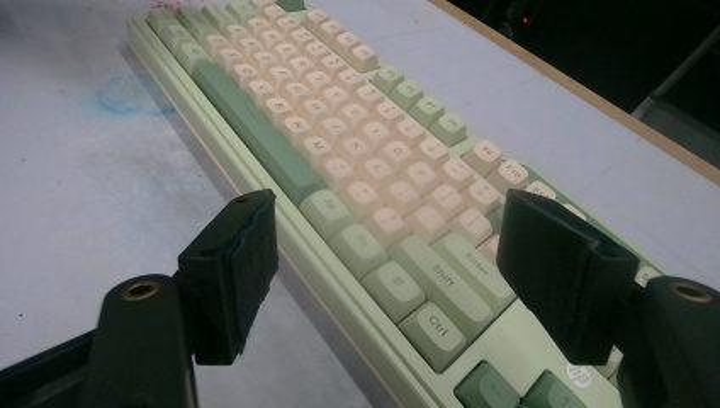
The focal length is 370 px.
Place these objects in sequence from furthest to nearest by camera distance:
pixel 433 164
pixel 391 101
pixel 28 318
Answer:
pixel 391 101 → pixel 433 164 → pixel 28 318

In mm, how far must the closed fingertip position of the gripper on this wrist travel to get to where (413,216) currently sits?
67

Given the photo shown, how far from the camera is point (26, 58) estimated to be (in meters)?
0.23

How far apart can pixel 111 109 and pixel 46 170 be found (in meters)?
0.06

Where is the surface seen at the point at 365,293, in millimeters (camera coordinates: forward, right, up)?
(153, 3, -36)

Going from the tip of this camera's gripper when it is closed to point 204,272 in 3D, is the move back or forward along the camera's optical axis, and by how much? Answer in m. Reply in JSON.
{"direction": "back", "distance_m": 0.043}

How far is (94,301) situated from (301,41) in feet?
0.66

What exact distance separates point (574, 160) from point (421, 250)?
8.56 inches

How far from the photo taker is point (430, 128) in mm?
229

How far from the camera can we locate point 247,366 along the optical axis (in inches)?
5.64

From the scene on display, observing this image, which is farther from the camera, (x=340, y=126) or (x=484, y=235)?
(x=340, y=126)

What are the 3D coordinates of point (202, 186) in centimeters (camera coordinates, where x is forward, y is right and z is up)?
(19.6, -8.3, 1.0)

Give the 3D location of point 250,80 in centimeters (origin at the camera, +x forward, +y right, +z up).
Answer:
(22.1, -6.5, 7.5)

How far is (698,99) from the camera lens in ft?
4.06

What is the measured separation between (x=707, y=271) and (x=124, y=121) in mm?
391

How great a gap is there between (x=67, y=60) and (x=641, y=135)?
527 millimetres

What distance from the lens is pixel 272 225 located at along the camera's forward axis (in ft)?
0.32

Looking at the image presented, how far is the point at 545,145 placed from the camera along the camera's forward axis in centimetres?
31.2

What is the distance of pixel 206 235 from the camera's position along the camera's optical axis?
7.7 centimetres

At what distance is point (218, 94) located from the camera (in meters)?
0.21

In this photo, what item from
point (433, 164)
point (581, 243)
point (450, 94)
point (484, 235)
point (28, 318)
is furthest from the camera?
point (450, 94)

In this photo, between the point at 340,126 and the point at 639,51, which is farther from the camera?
the point at 639,51

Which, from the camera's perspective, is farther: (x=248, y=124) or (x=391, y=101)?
(x=391, y=101)

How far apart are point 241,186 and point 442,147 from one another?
0.367ft

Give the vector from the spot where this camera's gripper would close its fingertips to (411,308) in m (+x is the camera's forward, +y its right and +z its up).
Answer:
(0.036, 0.012, -0.033)

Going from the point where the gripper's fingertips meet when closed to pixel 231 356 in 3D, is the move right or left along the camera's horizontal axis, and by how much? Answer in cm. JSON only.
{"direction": "left", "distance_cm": 3.4}

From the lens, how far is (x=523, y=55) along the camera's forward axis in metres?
0.49
